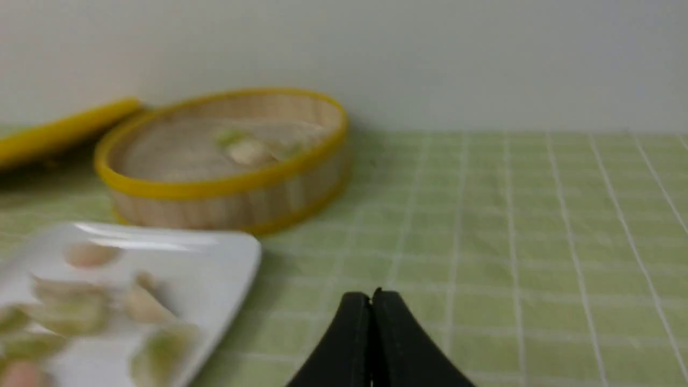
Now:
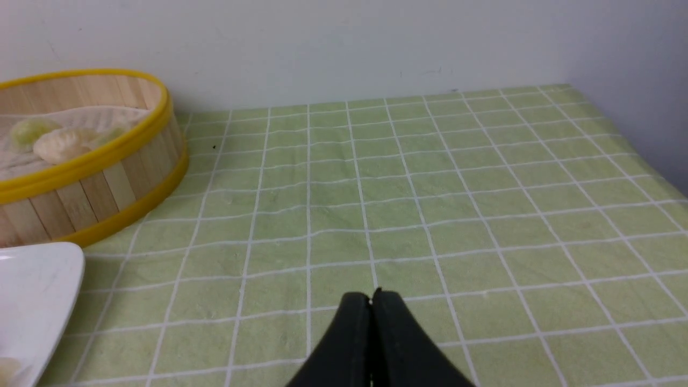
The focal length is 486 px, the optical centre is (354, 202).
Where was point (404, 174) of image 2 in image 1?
[560, 211]
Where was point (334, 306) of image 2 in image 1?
[472, 329]
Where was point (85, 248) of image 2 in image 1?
[260, 241]
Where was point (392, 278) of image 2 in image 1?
[535, 312]
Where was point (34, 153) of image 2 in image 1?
[228, 155]
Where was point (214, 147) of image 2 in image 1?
[373, 163]
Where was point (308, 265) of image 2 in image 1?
[451, 286]
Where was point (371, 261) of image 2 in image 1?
[514, 292]
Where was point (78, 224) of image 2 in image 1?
[256, 219]
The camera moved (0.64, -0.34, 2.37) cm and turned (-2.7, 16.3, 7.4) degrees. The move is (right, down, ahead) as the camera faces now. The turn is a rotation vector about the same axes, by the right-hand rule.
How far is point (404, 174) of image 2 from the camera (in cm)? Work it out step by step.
Match in image 1: (560, 211)
Lens distortion: small
Without the rotation = (560, 211) rotated by (2.7, -16.3, -7.4) degrees = (409, 172)
Disparity in x = 409 − 404 = 5 px, too small to triangulate
Depth by eye ≈ 45.8 cm
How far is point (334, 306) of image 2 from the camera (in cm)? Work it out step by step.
Match in image 1: (472, 329)
Lens distortion: small
Without the rotation = (472, 329) rotated by (2.7, -16.3, -7.4) degrees = (345, 294)
Disparity in y = 294 − 306 = -12 px
Pixels from centre = 294 − 202 = 92 px
Depth = (focal length × move down − pixels from centre × move ahead) ÷ disparity = (486 × (-0.34) − 92 × 2.37) ÷ (-12) = (-165.24 − 218.04) ÷ (-12) = -383.28 ÷ (-12) = 31.9 cm
